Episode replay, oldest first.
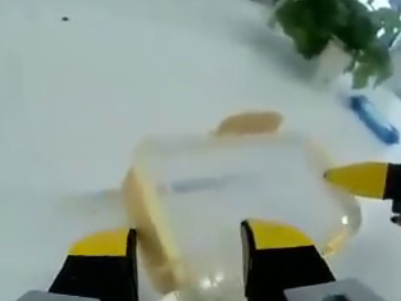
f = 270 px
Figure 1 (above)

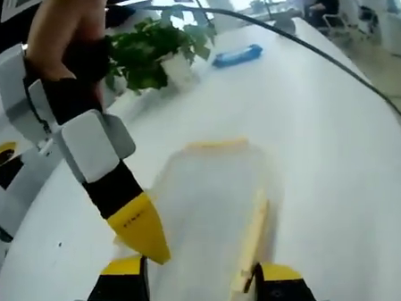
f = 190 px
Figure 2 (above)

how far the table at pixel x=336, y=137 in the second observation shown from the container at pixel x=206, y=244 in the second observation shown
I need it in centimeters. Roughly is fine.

22 centimetres

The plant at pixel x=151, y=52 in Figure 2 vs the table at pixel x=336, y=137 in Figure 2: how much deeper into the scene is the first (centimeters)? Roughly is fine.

27 centimetres

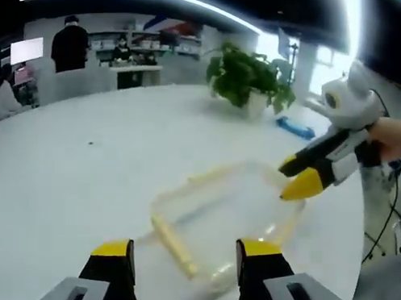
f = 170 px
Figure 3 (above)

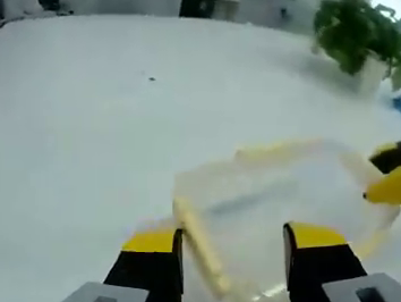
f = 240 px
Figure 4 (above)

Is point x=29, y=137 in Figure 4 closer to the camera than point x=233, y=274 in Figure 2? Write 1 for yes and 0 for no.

0

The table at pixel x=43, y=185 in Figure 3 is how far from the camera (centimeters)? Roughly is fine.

21 centimetres

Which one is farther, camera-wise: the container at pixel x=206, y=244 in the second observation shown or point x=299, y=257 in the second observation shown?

the container at pixel x=206, y=244 in the second observation shown

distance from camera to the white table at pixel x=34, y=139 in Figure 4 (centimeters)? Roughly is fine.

25 centimetres

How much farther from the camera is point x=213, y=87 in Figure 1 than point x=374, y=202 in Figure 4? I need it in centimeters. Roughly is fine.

23 centimetres

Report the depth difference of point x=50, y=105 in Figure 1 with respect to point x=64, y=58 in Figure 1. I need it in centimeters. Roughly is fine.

-5 centimetres

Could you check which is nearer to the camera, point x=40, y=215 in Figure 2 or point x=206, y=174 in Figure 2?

point x=206, y=174 in Figure 2

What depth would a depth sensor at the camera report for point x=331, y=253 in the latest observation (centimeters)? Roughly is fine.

8 centimetres

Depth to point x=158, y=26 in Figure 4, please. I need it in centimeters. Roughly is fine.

74 centimetres

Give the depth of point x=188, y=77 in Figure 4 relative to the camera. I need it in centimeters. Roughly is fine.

44 centimetres

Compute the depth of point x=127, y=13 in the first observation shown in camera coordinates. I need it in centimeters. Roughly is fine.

43 centimetres

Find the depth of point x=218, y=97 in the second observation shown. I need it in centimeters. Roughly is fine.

44 centimetres

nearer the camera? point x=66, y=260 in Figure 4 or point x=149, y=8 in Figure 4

point x=66, y=260 in Figure 4

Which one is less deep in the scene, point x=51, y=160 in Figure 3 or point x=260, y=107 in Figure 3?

point x=51, y=160 in Figure 3

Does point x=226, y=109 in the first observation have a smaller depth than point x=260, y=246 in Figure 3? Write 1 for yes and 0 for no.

0

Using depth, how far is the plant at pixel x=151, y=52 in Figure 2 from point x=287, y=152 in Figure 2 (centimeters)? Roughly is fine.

45 centimetres

